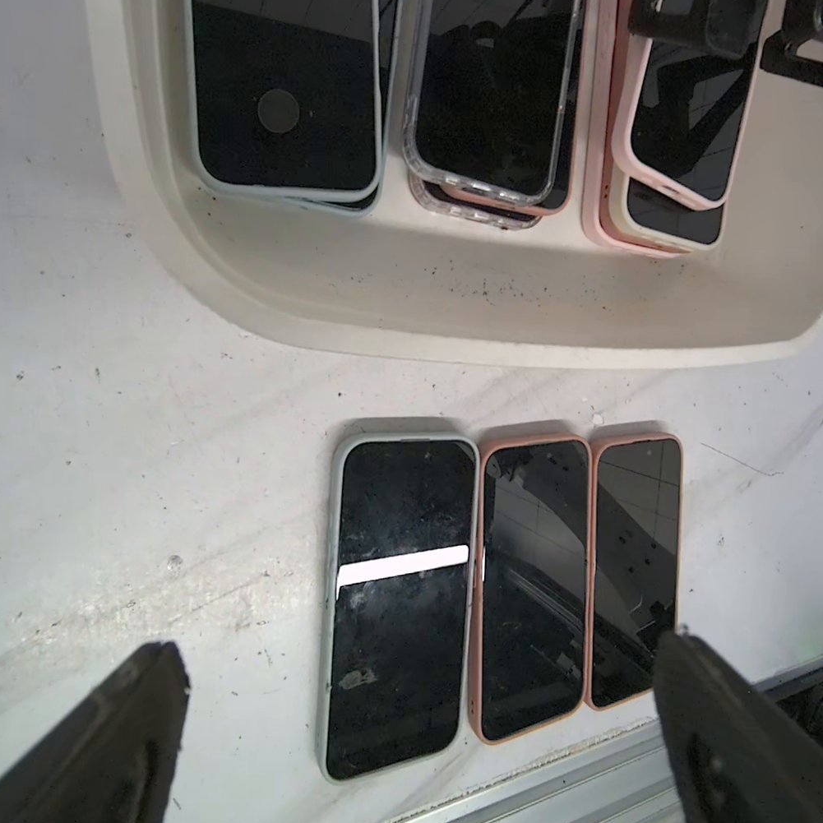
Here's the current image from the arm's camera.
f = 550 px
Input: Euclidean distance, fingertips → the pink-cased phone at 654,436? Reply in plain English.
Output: That's about 28.9 cm.
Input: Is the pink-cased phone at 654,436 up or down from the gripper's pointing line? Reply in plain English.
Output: Move down.
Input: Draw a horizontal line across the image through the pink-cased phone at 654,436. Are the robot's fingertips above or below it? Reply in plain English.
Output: The robot's fingertips appear below the pink-cased phone at 654,436 in the image.
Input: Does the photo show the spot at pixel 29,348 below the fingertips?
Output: No.
